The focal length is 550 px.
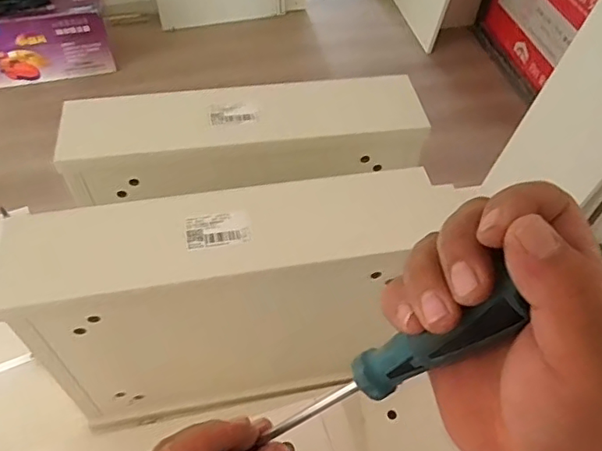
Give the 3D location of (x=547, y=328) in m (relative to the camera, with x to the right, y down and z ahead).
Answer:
(0.092, 0.039, 0.203)

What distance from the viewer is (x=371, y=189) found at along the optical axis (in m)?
0.562

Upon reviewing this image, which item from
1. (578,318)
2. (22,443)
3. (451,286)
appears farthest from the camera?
(22,443)

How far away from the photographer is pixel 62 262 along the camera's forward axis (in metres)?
0.485

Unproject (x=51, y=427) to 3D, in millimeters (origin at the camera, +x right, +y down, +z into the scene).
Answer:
(-305, 247, 684)

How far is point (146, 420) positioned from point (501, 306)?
23.31 inches

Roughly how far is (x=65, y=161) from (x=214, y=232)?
0.211 meters

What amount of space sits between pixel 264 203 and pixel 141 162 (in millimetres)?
181

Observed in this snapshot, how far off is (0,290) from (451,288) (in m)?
0.406

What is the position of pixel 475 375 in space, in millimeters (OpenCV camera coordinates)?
(81, 70, 254)

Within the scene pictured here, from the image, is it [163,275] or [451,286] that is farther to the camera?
[163,275]

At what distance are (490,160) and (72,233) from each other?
2326 millimetres

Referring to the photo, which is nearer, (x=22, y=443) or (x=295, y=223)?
(x=295, y=223)

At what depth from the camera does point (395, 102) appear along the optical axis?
2.170 feet

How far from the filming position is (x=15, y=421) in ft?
2.196

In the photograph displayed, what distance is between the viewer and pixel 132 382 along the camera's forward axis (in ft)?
2.163

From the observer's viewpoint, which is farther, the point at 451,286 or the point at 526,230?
the point at 451,286

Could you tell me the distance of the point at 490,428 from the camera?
0.243m

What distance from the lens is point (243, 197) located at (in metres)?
0.543

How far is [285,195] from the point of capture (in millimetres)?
556

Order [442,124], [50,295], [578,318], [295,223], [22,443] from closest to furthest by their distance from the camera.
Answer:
[578,318] → [50,295] → [295,223] → [22,443] → [442,124]

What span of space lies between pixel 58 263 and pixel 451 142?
2.373 m

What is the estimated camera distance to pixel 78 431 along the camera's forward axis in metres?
0.695
